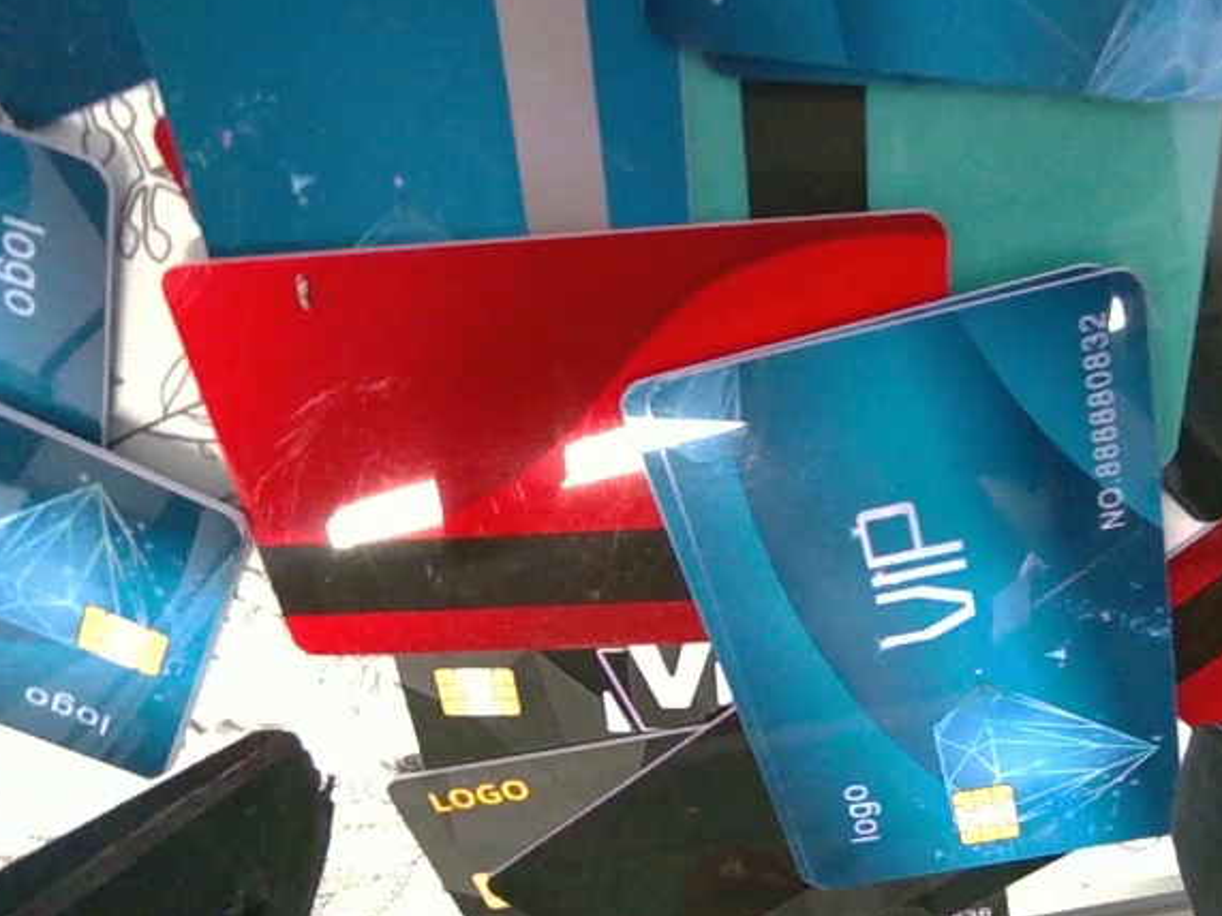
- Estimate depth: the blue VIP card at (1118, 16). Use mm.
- Roughly 86 mm.
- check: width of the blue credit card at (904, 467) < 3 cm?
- No
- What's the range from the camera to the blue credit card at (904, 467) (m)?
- Maybe 0.104 m.
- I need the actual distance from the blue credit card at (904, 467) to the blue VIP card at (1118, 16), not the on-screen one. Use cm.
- That's roughly 4.9 cm.
